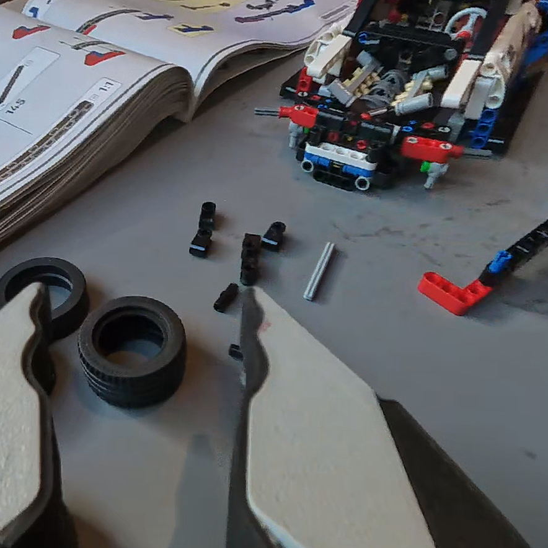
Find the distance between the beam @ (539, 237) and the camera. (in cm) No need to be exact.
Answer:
27 cm
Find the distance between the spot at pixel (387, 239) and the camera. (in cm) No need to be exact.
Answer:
28 cm
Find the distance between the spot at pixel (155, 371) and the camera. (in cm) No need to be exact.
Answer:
18 cm
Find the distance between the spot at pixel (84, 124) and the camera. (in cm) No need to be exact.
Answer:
27 cm
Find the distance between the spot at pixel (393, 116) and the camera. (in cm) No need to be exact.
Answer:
31 cm
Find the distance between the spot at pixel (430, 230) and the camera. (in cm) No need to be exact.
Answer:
29 cm
